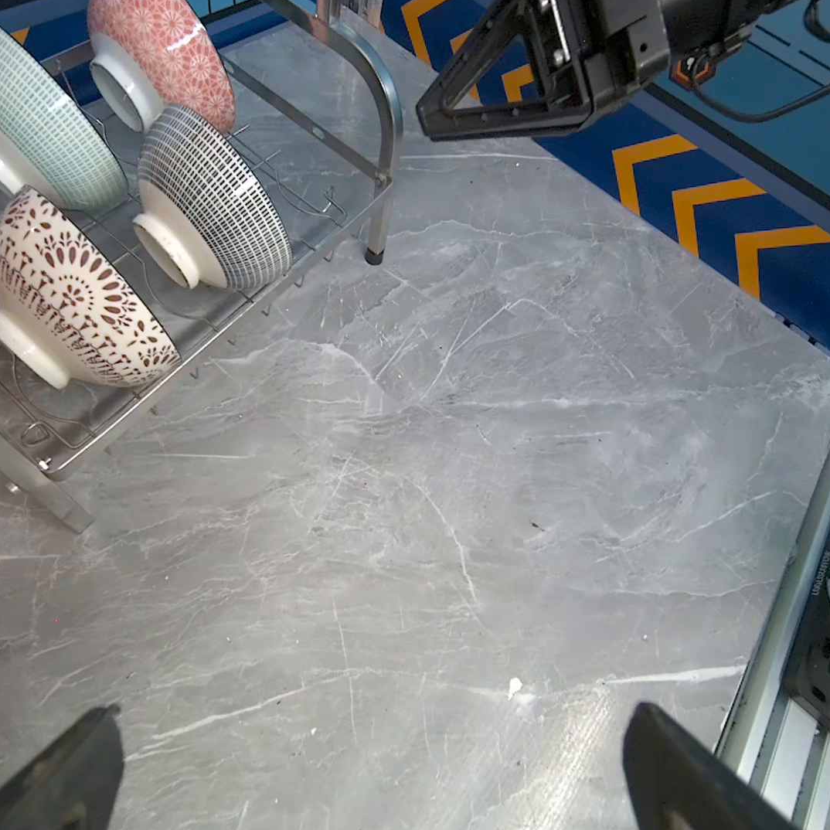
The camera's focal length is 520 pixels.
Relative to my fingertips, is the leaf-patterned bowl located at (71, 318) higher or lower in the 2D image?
In the 2D image, the leaf-patterned bowl located at (71, 318) appears higher than the fingertips.
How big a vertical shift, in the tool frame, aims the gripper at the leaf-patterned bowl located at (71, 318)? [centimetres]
It's 2.3 centimetres up.
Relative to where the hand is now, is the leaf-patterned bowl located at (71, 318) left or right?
The leaf-patterned bowl located at (71, 318)? left.
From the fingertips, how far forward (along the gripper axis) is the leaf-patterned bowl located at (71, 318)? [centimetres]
19.2 centimetres ahead.
